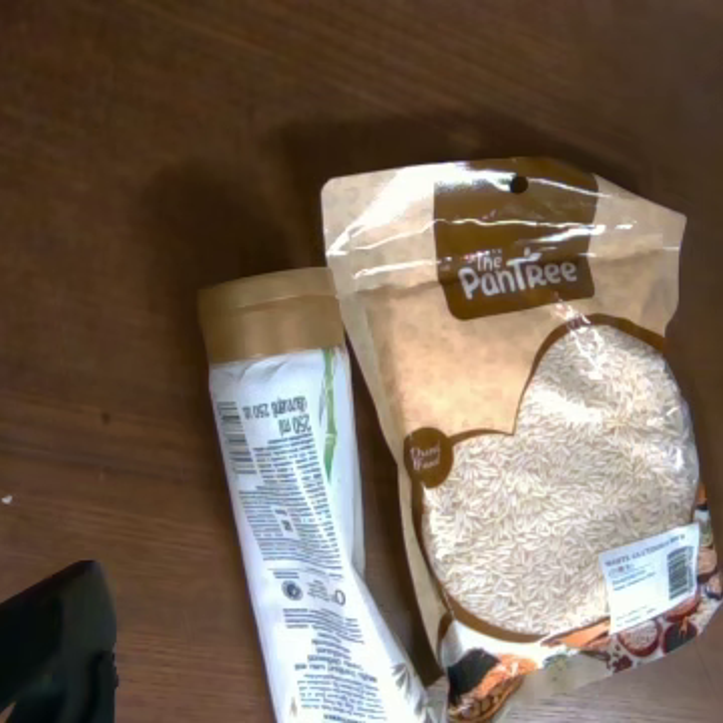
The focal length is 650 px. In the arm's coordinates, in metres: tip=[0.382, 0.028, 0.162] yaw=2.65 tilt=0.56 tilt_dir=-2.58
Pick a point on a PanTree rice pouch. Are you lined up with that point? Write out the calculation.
PanTree rice pouch: pixel (503, 260)
Where the gripper would land: (325, 474)
Error right in the image ≈ 0.078 m
Error up in the image ≈ 0.080 m
Image right, in the arm's axes = (cos(yaw), sin(yaw)) = (cos(2.65), sin(2.65)) = (-0.882, 0.472)
Image up, in the arm's axes = (-sin(yaw), cos(yaw)) = (-0.472, -0.882)
Move = error right × image right + error up × image up = 0.078 × (-0.882, 0.472) + 0.080 × (-0.472, -0.882) = (-0.107, -0.034) m
New position = tip + move = (0.382, 0.028) + (-0.107, -0.034) = (0.275, -0.006) m
Length of the move = √((-0.107)² + (-0.034)²) = 0.112 m
Lined up (within 0.02 m)? 0.112 ≥ 0.02, so no
